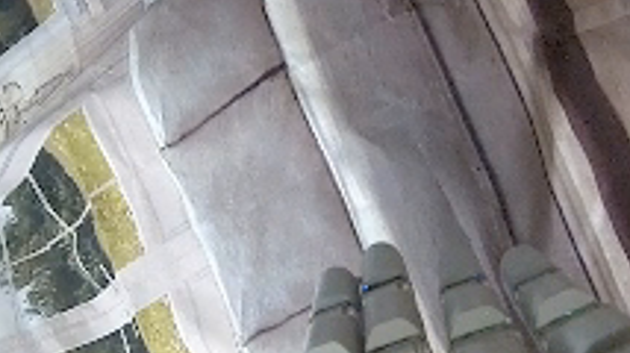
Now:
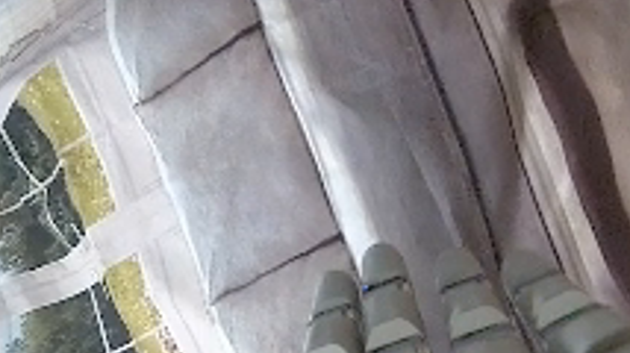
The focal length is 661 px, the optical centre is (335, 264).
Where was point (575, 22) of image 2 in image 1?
[602, 48]
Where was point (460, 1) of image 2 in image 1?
[484, 32]
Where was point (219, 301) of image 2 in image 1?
[251, 342]
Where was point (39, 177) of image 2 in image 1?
[67, 221]
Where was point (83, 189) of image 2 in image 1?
[113, 233]
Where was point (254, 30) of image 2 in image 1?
[278, 71]
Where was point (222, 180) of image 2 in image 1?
[250, 221]
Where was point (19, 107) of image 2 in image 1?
[46, 153]
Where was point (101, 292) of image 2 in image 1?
[132, 333]
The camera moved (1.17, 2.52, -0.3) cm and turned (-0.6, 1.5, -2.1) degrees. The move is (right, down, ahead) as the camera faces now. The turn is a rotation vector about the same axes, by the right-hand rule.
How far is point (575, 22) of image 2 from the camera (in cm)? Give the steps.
Match in image 1: (602, 48)
Lens distortion: small, but non-square pixels can throw off triangulation
Depth ≈ 54.9 cm
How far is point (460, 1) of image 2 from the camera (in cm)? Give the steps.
Match in image 1: (484, 32)
Lens distortion: small, but non-square pixels can throw off triangulation
Depth ≈ 55.3 cm
